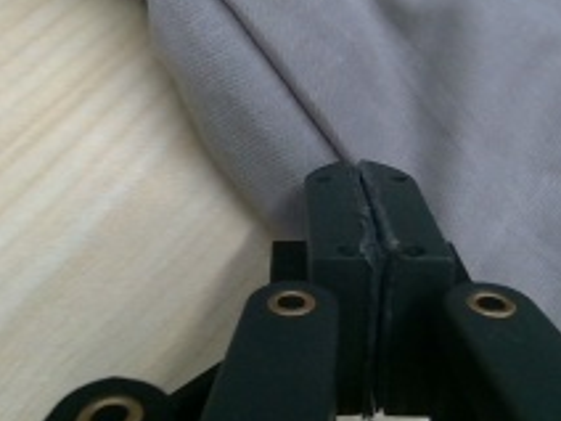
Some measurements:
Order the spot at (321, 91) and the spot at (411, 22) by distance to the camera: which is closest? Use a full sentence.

Of the spot at (411, 22) and the spot at (321, 91), the one nearer the lens is the spot at (321, 91).

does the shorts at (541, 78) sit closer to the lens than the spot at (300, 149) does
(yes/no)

No

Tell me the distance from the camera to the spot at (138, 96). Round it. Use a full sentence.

From where the picture was taken, the spot at (138, 96) is about 5 inches away.

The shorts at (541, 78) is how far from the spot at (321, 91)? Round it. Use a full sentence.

Between the spot at (321, 91) and the shorts at (541, 78), the distance is 2 inches.

